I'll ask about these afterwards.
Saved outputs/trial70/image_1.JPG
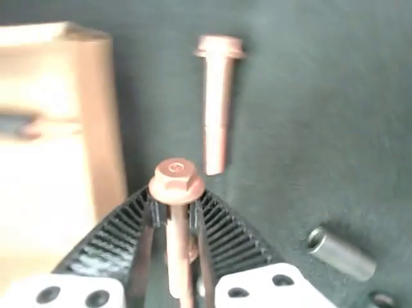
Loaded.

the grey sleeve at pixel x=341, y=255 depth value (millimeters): 169
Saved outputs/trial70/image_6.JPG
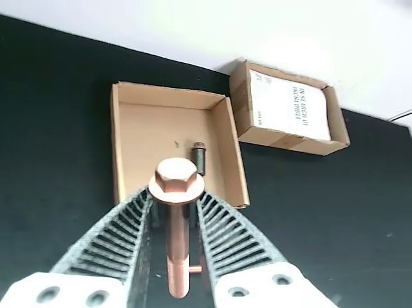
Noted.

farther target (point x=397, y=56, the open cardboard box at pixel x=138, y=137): point x=397, y=56
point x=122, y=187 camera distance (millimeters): 358
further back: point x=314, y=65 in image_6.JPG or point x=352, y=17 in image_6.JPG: point x=314, y=65 in image_6.JPG
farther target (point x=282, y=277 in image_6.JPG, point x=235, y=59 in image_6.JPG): point x=235, y=59 in image_6.JPG
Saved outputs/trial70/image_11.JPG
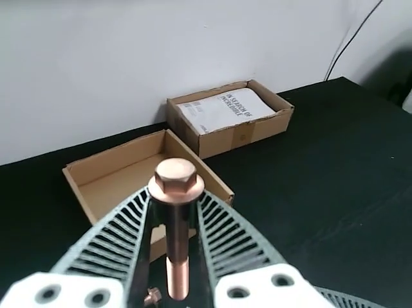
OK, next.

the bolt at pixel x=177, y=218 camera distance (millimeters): 117
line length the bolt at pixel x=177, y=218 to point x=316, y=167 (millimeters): 412
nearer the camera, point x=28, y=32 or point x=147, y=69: point x=28, y=32
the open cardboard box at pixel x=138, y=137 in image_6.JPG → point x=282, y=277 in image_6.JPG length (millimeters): 381
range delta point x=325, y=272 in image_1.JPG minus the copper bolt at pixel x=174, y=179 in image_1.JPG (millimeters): 64
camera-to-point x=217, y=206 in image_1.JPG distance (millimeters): 110
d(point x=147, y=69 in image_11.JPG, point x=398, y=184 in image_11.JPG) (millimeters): 440
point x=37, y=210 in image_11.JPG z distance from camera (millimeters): 350
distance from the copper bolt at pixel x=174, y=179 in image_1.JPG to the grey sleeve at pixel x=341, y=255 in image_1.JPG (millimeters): 118
